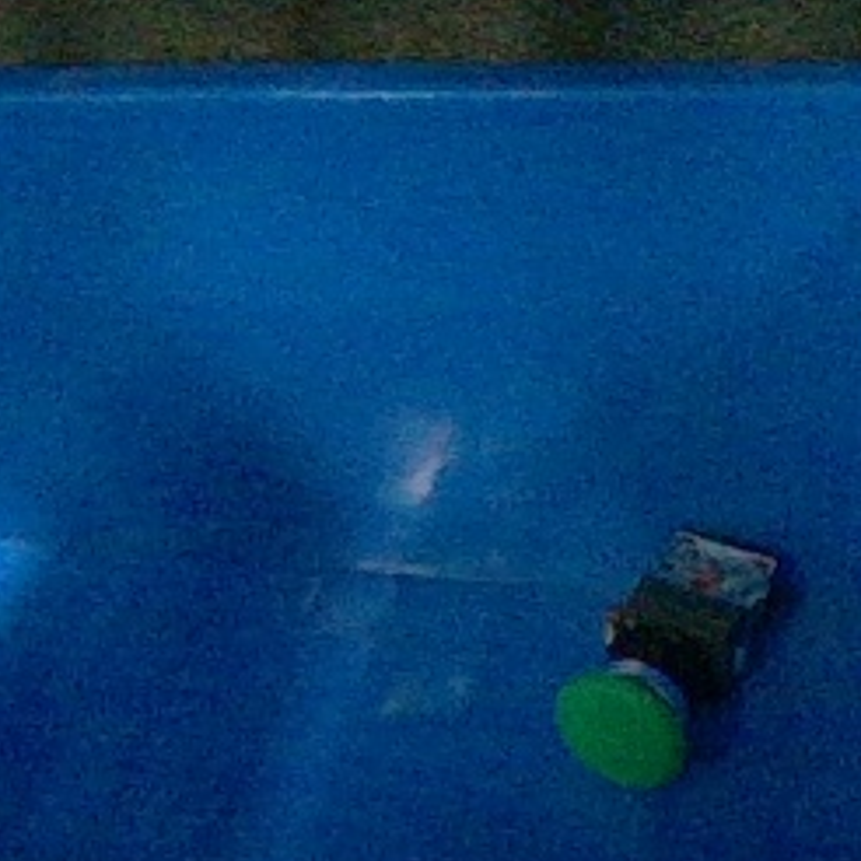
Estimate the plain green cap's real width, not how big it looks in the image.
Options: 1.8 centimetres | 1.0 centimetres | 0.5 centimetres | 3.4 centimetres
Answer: 3.4 centimetres
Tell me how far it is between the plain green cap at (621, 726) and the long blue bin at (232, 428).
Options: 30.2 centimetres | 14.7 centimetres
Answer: 14.7 centimetres
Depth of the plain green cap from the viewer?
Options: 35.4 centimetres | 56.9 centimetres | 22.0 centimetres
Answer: 35.4 centimetres
